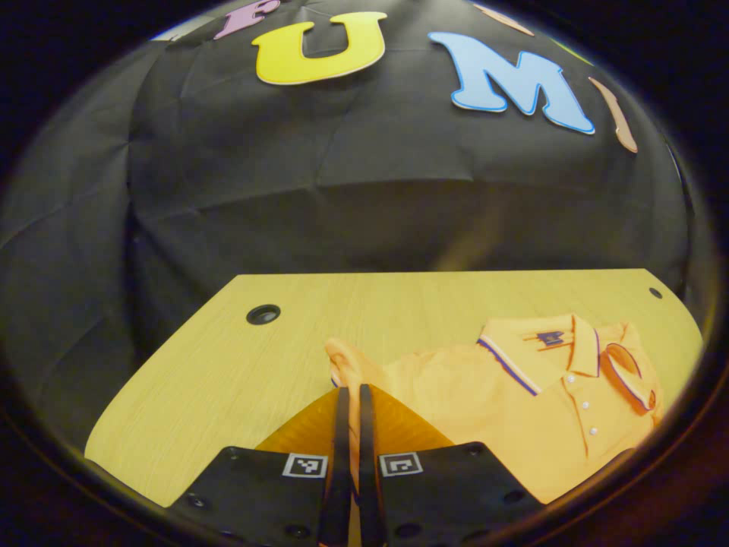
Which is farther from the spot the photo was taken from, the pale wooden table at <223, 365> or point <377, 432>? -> Looks like the pale wooden table at <223, 365>.
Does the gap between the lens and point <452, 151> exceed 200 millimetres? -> yes
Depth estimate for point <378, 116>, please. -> The depth is 378 millimetres.
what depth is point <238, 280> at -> It's about 448 millimetres away.
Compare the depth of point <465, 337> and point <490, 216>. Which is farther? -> That would be point <490, 216>.
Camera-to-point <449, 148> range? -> Depth: 382 millimetres.
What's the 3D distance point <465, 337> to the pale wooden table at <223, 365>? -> Estimated: 294 millimetres.
